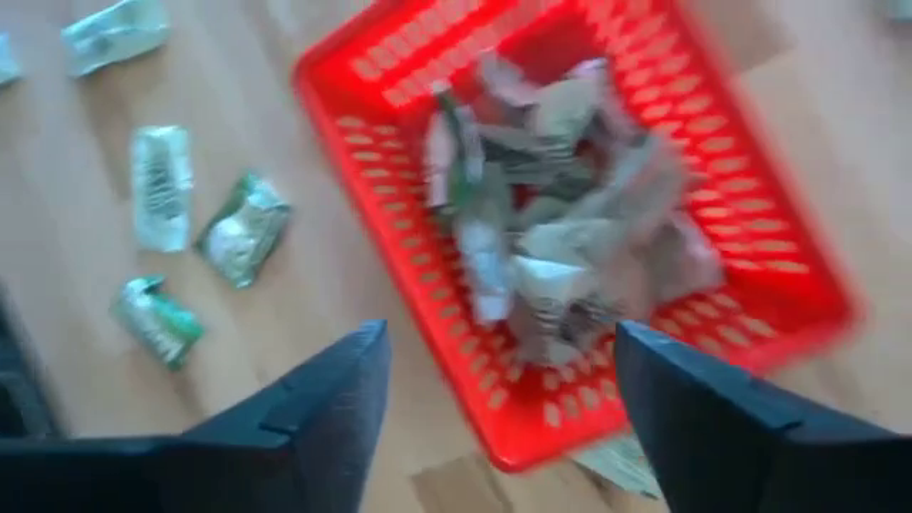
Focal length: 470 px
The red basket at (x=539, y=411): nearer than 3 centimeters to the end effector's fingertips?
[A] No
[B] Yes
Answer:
[A] No
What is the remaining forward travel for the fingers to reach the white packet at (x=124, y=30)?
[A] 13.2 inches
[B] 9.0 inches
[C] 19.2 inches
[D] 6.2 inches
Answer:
[D] 6.2 inches
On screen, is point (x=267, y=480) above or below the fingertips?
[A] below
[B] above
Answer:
[A] below
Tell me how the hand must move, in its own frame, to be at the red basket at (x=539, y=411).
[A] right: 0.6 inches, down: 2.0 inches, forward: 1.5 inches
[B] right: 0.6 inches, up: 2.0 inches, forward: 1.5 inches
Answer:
[A] right: 0.6 inches, down: 2.0 inches, forward: 1.5 inches
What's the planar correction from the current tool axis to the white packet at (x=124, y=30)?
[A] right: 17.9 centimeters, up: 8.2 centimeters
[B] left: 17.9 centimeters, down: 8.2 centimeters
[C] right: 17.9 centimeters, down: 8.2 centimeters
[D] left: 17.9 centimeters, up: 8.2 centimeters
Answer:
[D] left: 17.9 centimeters, up: 8.2 centimeters
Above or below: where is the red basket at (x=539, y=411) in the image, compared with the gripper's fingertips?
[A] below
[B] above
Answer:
[A] below
